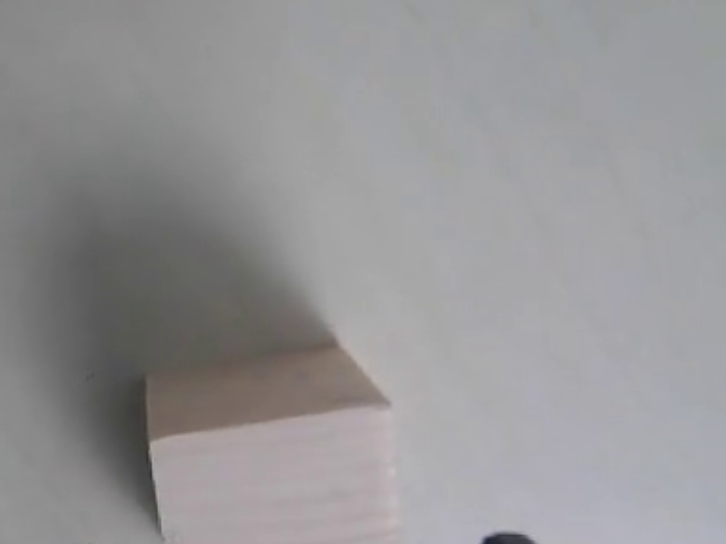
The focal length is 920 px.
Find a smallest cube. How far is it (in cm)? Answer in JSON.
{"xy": [269, 447], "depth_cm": 14.6}
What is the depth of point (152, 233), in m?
0.174
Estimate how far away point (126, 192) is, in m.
0.172
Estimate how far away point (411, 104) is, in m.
0.175
